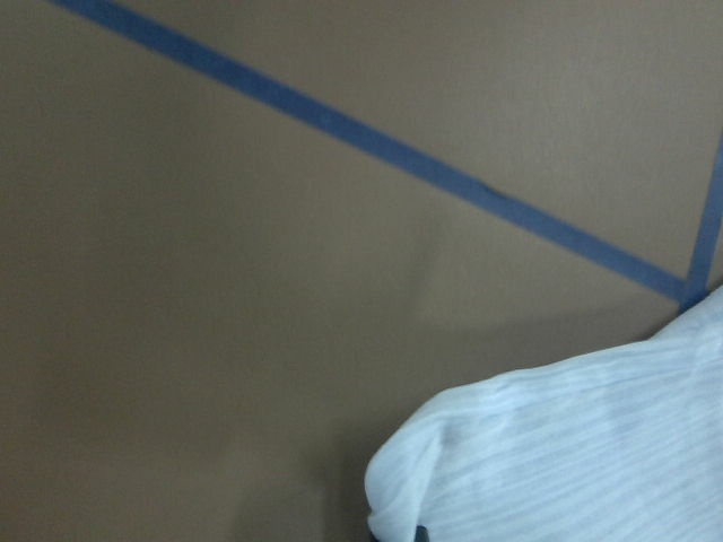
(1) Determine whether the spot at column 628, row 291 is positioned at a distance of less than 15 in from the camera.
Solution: yes
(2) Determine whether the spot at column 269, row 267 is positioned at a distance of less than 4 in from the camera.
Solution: no
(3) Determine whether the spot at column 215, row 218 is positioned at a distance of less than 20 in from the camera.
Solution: yes
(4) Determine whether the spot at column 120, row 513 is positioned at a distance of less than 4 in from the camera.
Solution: no
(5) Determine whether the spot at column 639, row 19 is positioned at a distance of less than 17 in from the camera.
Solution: yes
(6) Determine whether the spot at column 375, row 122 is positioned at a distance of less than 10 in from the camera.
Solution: yes
